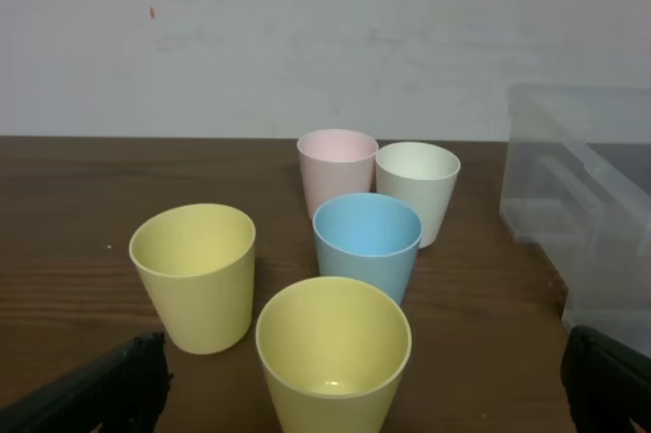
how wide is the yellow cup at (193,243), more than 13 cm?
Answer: Nope.
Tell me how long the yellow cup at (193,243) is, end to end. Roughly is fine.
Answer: 10 cm.
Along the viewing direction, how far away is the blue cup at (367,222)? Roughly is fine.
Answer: 32 cm.
